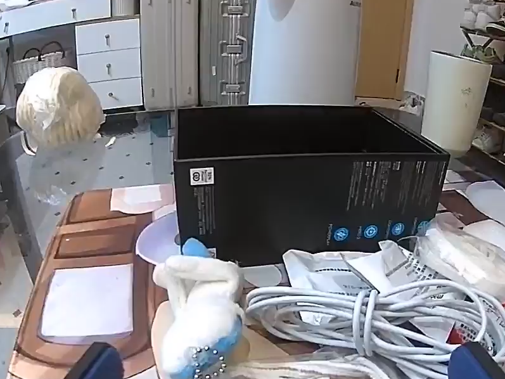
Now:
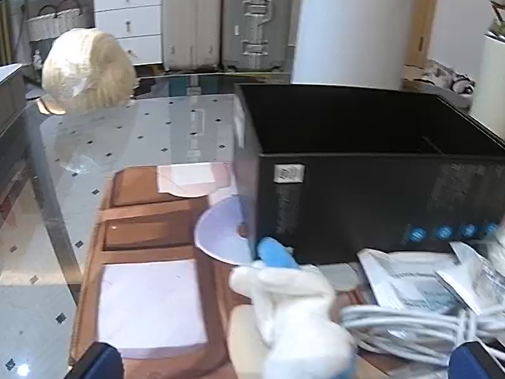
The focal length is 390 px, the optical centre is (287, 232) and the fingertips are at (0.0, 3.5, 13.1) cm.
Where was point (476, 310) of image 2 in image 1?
[382, 292]
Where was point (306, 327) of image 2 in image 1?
[202, 303]
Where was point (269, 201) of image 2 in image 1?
[189, 205]
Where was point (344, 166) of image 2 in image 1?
[255, 167]
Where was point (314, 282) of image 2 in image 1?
[219, 268]
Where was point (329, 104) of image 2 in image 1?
[263, 123]
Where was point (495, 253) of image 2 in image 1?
[421, 246]
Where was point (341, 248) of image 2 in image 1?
[266, 249]
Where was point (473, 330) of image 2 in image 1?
[371, 308]
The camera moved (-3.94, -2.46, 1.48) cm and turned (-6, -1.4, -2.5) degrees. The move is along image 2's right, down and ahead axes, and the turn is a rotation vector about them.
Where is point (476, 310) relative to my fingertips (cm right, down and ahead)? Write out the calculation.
Match in image 1: (382, 292)
Lens distortion: too large to triangulate
Depth by eye ≈ 17.2 cm
Right of the camera ≈ 9.2 cm
Down from the camera ≈ 3.8 cm
Offset = (right, down, depth) - fingertips = (9.2, 3.8, 17.2) - (0.0, 3.5, 13.1) = (9.2, 0.3, 4.1) cm
Between the fingers? no
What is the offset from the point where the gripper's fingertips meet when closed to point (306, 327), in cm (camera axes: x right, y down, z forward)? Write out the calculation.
Match in image 1: (202, 303)
Lens distortion: small
Corrected for the turn = (202, 303) rotated by (6, 1.4, 2.5) degrees = (211, 258)
Disparity in x = 211 - 306 = -95 px
Pixels from centre = 211 - 287 = -76 px
Depth = (focal length × move right - pixels from centre × move ahead) / disparity = (390 × (-3.94) - (-76) × 1.48) / (-95) = (-1536.6 - (-112.48)) / (-95) = -1424.12 / (-95) = 15.0 cm
Right of the camera = (x - centre x) × depth / focal length = (306 - 287) × 15.0 / 390 = 0.7 cm
Down from the camera = (y - centre y) × depth / focal length = (327 - 232) × 15.0 / 390 = 3.7 cm
Offset = (right, down, depth) - fingertips = (0.7, 3.7, 15.0) - (0.0, 3.5, 13.1) = (0.7, 0.2, 1.9) cm
Between the fingers? no
